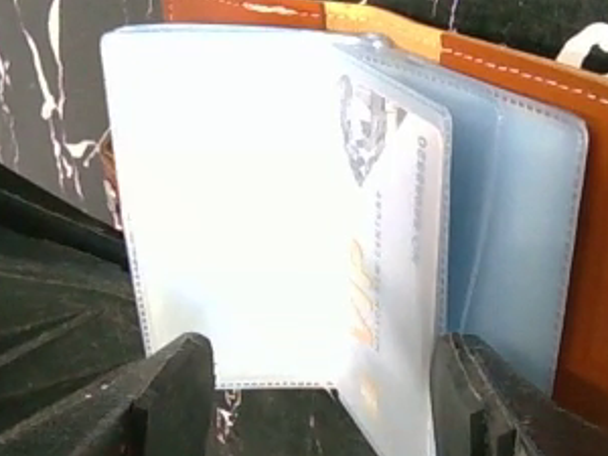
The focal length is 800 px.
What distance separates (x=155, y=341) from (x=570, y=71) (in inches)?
4.62

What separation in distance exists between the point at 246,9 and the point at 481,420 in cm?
12.5

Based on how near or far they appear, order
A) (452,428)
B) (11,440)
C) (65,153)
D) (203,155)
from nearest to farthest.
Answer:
(11,440) < (452,428) < (203,155) < (65,153)

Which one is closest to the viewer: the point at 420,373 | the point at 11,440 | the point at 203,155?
the point at 11,440

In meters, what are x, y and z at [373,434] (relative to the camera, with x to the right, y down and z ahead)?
(0.016, 0.048, 0.183)

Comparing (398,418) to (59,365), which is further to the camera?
(59,365)

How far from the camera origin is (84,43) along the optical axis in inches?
10.43

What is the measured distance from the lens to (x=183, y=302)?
19.4 centimetres

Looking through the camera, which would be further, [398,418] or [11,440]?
[398,418]

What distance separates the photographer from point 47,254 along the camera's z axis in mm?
190

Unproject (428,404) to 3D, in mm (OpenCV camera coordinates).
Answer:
(25, 35, 155)

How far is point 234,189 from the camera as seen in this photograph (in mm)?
182

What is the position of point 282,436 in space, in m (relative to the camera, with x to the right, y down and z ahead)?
(-0.007, 0.067, 0.256)

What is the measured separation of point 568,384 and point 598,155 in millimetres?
46

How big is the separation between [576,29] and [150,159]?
0.311ft

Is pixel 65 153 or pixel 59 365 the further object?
pixel 65 153

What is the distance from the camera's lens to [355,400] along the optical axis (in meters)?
0.19

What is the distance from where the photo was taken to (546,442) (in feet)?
0.29

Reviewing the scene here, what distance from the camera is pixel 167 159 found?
7.16 inches

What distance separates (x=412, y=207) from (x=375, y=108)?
0.069 feet

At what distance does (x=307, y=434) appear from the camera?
24.6cm

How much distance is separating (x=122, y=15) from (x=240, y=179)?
0.09 metres

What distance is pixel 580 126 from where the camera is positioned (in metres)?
0.12
